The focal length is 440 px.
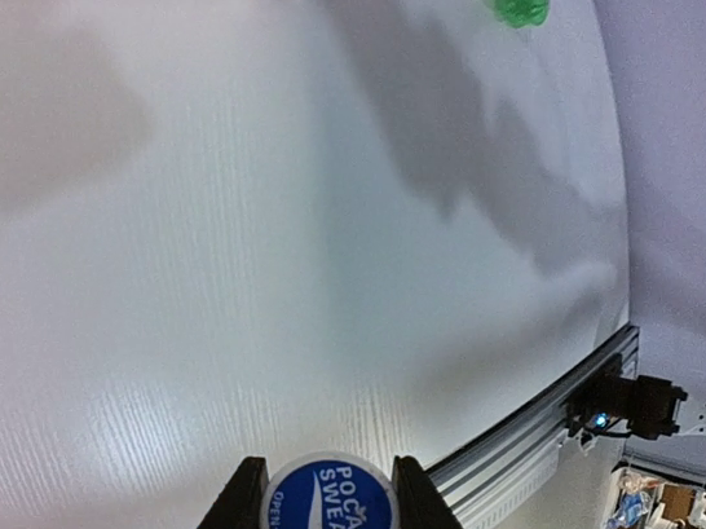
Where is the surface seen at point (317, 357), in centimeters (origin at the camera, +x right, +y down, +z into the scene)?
(-2.5, 6.7, 31.1)

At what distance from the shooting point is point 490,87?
0.420 meters

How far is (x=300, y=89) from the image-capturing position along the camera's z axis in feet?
0.956

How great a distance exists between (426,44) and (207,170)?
23.7 cm

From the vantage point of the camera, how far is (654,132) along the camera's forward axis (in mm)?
638

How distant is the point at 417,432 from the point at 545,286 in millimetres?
240

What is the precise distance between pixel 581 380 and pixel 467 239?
352 millimetres

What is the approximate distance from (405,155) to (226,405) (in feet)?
0.769

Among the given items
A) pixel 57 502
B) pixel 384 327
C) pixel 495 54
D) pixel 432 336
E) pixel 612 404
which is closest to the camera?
pixel 57 502

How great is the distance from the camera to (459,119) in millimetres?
390

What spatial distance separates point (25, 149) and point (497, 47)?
0.452 m

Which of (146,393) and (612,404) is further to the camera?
(612,404)

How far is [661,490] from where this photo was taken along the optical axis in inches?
42.05

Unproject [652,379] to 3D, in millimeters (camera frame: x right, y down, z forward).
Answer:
(431, 167, 520)

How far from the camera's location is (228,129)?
0.862ft

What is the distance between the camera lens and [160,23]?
230 millimetres

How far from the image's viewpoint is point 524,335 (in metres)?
0.470

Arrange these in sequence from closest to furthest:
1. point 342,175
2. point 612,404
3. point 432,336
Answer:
point 342,175 → point 432,336 → point 612,404

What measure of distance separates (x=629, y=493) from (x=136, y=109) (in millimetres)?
1184

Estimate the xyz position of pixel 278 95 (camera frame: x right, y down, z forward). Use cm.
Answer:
(-5.0, -11.5, 28.2)

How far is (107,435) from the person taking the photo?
0.225 m

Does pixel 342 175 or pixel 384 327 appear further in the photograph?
pixel 384 327

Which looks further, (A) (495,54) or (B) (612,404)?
(B) (612,404)
